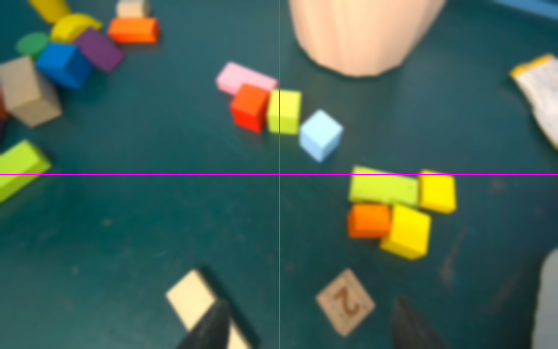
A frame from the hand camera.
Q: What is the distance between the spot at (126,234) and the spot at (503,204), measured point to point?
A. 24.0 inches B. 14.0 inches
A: B.
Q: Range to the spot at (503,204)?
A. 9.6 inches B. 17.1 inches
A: A.
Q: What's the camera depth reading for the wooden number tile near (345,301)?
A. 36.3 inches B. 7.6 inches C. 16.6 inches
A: B.
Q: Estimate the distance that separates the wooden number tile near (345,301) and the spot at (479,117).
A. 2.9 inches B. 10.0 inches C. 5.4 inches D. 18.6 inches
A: B.
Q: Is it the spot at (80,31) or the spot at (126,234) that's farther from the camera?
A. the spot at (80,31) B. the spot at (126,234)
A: A.
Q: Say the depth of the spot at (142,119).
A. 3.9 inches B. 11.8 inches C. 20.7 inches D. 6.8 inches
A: B.
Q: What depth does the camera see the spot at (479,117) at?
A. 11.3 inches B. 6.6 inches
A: A.
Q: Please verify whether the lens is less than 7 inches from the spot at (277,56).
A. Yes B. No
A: B.
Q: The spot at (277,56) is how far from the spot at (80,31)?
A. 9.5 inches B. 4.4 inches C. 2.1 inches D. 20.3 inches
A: A.
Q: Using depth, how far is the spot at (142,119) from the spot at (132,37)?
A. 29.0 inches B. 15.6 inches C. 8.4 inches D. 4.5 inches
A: D.
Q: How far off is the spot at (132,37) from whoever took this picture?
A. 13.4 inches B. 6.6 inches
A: A.
